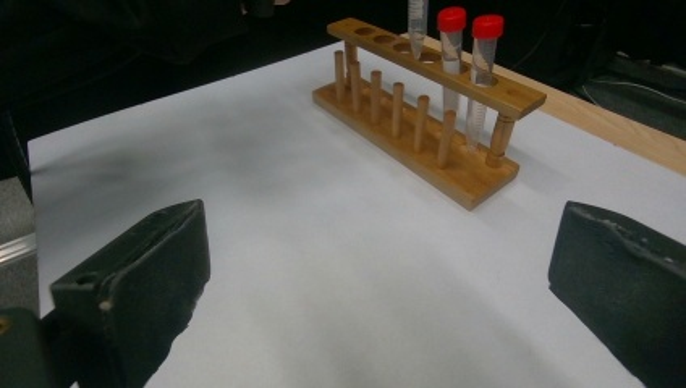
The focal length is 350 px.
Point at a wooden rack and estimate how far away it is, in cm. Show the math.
Location: (419, 139)
Endpoints: (398, 160), (439, 57)
Size in pixels = sqrt((439 - 398)**2 + (160 - 57)**2) = 111 px
Real size ~ 10.1 cm
Distance from the camera = focal length * real size / size in pixels = 350 * 10.1 / 111 = 31.8 cm
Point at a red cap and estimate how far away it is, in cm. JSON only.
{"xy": [487, 28], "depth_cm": 25.6}
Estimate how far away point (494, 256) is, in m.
0.27
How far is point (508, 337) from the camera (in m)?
0.22
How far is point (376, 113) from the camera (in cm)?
36.0
